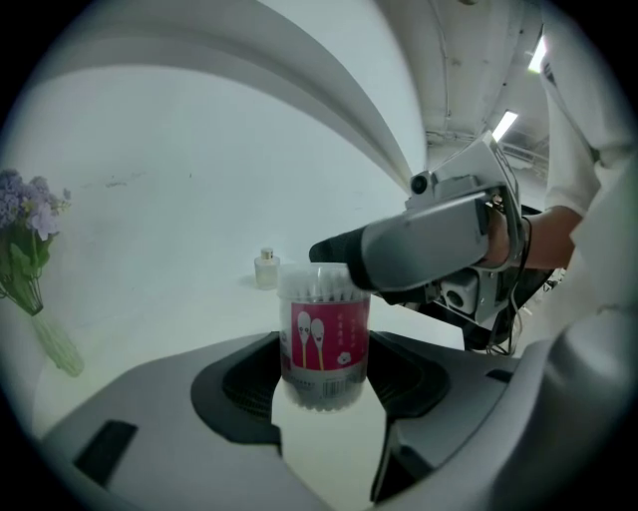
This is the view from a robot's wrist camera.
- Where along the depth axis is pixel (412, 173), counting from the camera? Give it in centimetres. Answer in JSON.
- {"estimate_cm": 155}
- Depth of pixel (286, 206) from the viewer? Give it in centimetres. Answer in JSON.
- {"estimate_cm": 52}
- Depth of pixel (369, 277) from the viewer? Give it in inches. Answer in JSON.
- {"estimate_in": 2}
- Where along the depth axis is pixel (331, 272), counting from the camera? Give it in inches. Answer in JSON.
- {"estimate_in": 3}
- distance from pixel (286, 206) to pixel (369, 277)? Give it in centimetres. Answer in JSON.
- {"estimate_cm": 53}
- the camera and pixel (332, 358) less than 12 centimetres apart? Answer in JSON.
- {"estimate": true}
